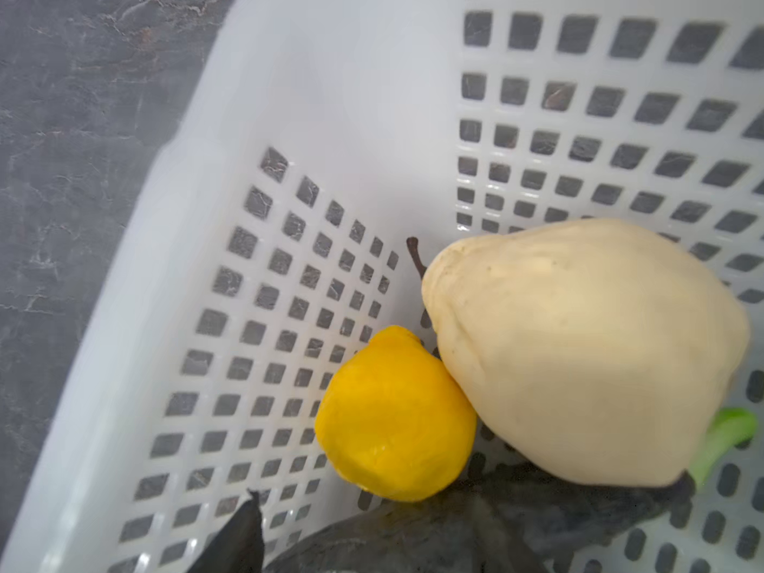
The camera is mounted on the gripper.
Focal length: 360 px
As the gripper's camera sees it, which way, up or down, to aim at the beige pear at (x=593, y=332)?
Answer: Camera frame says up.
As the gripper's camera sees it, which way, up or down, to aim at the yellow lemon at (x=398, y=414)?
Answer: Camera frame says up.
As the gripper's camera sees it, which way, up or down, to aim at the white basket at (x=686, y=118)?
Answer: Camera frame says up.
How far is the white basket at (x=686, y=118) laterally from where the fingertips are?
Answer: It comes to 3.0in to the right.
